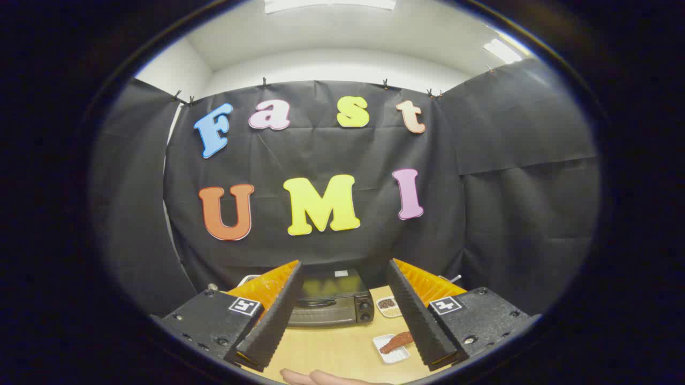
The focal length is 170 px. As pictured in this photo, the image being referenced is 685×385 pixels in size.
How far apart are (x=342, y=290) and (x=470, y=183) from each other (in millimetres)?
1019

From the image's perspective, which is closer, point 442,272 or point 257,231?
point 257,231

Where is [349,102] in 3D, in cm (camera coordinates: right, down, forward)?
(1.4, -64.6, 90.9)

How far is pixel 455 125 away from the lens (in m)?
0.956

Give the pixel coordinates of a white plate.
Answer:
(390, 355)

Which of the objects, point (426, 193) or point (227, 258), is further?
point (426, 193)

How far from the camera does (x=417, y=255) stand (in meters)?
0.885

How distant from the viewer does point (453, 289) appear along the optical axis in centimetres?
7.7

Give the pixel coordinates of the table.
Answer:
(332, 347)

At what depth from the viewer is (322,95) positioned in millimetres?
872

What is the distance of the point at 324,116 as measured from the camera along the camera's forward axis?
34.08 inches

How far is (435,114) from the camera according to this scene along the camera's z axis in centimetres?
100.8

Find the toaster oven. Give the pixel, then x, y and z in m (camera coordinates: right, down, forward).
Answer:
(332, 302), at (-0.045, 0.364, 0.413)

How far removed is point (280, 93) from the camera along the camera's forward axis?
0.807m

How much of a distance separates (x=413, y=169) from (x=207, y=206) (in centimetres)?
113.3

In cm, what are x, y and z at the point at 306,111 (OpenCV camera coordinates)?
(-22.8, -54.0, 84.2)

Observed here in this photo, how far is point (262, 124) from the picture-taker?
766mm

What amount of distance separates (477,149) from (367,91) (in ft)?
2.785

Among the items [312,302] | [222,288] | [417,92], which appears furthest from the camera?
[417,92]

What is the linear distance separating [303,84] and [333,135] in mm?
488
